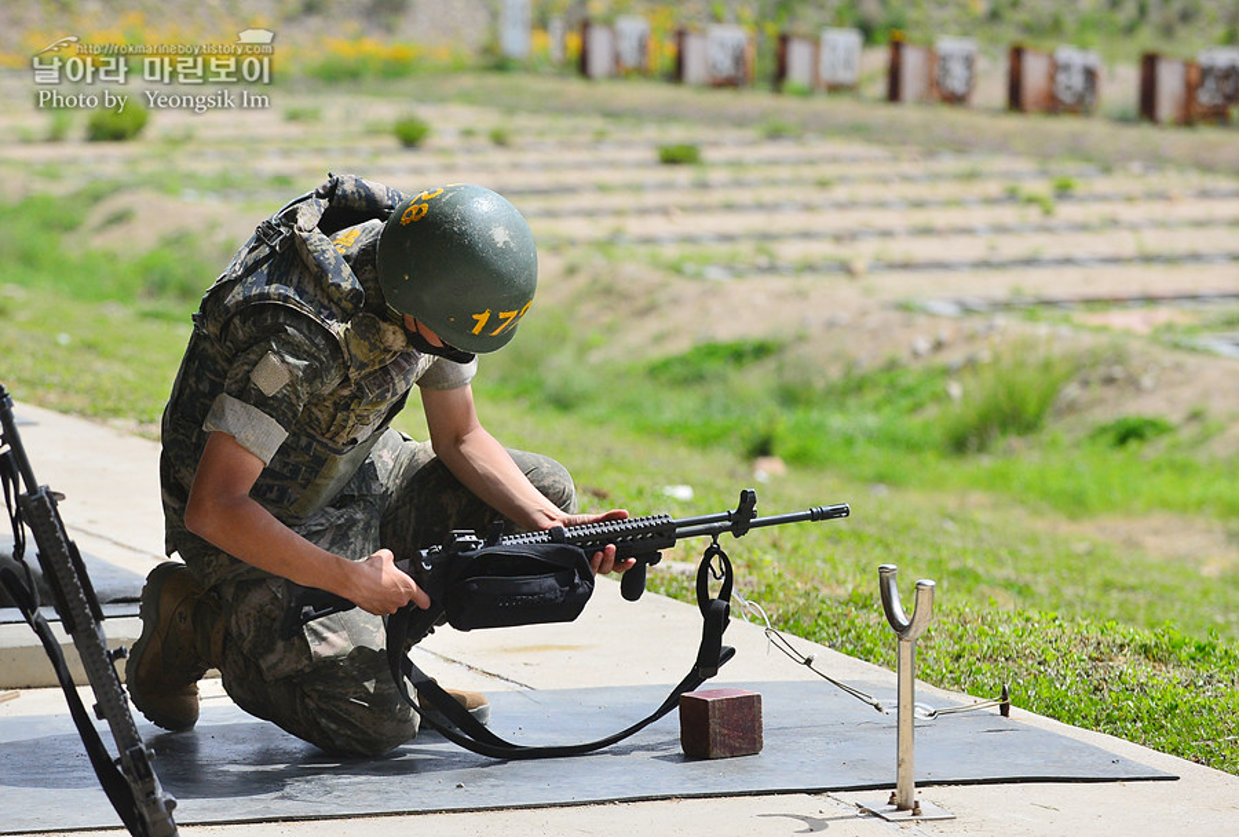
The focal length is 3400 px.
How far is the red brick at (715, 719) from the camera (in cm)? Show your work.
Edge pixels: (679, 723), (762, 723)
Physical size ≈ 19.4 cm
Apparent size = 762 - 679 = 83 px
Depth = focal length · physical size / apparent size = 3400 · 19.4 / 83 = 794.7 cm
